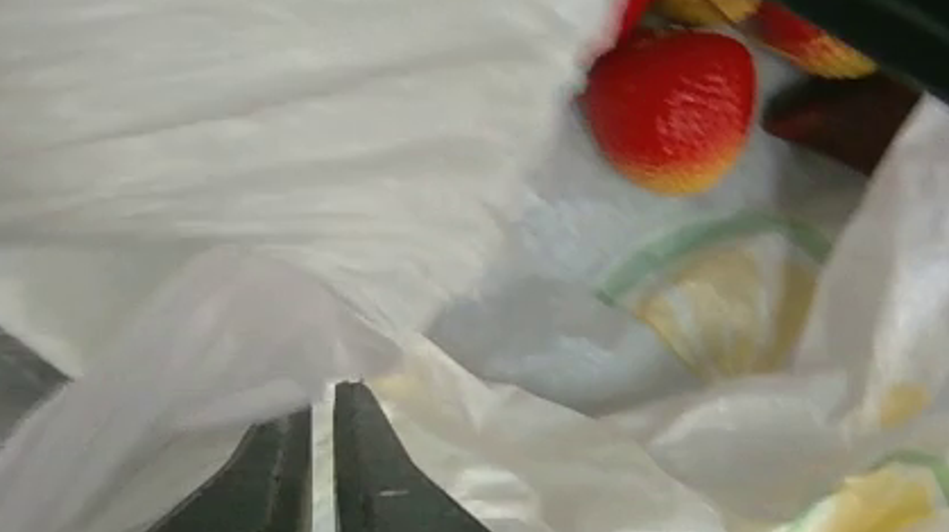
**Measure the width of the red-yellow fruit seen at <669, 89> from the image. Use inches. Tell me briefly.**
Around 1.4 inches, I'd say.

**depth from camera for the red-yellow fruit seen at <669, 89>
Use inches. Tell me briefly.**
8.3 inches from the camera.

